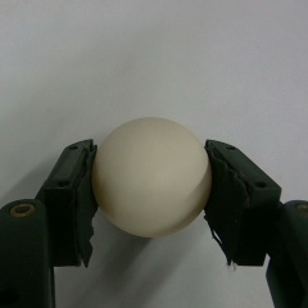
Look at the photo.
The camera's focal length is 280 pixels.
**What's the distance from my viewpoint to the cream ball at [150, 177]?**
6.9 cm or so.

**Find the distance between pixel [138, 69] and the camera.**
It's roughly 14.1 cm from the lens.

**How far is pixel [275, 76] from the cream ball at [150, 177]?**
That's roughly 11.6 cm.

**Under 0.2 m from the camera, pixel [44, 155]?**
Yes.

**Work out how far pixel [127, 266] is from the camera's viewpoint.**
Roughly 11.2 cm.

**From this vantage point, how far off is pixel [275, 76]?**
Estimated at 15.4 cm.

